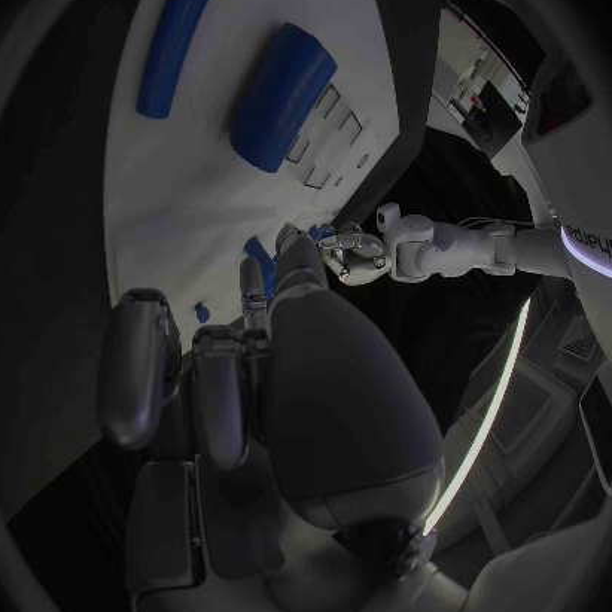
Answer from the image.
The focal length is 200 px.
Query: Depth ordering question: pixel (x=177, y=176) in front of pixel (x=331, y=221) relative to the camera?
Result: yes
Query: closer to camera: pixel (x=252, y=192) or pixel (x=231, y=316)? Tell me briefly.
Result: That's pixel (x=252, y=192).
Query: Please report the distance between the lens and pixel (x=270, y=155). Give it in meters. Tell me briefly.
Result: About 0.100 meters.
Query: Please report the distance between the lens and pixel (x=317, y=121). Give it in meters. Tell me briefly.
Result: I'd estimate 0.133 meters.
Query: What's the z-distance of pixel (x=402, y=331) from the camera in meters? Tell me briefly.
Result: That's 1.076 meters.
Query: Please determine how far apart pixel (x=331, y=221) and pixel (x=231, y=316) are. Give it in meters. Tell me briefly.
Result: About 0.264 meters.
